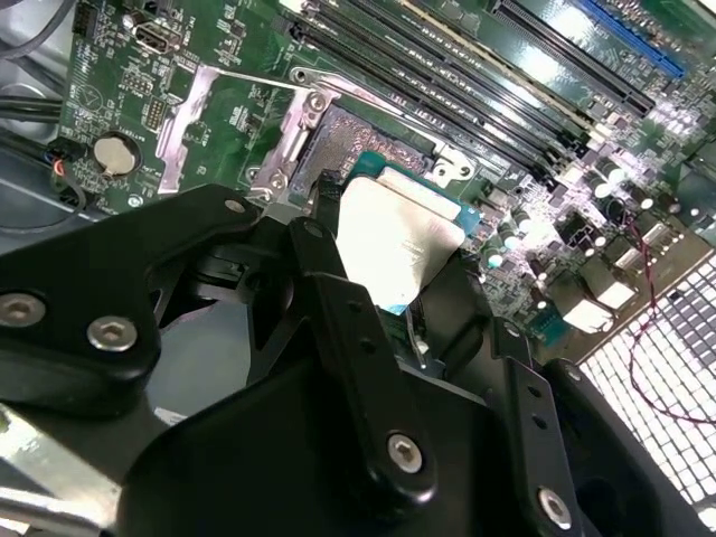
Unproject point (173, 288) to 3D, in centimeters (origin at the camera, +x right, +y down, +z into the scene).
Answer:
(-3.8, 0.5, 9.2)

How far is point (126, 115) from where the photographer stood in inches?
8.50

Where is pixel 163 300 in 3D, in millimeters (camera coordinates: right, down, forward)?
(-39, 7, 90)

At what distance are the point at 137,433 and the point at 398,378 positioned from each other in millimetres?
40

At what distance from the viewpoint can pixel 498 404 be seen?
0.291 feet

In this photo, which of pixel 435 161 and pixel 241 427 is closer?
pixel 241 427

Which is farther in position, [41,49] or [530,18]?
[41,49]

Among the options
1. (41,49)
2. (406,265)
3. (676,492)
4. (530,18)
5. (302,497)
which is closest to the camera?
(302,497)

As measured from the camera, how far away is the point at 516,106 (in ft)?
0.68

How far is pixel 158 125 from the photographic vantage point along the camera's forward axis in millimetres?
219

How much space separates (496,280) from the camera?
26.9cm

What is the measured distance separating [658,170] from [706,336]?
8.5 cm

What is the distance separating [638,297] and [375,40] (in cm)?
19.0

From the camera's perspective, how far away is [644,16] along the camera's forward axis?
0.16 m

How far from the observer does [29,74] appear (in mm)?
217

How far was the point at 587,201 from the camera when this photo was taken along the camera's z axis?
237mm

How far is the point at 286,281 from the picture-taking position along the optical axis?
4.05 inches

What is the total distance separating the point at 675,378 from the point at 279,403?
0.699 feet

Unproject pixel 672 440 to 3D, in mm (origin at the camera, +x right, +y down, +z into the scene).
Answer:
(141, 77, 195)

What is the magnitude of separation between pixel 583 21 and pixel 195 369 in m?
0.23

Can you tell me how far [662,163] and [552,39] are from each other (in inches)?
3.67

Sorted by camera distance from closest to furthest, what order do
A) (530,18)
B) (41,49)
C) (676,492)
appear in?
(676,492)
(530,18)
(41,49)

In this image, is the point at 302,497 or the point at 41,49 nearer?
the point at 302,497
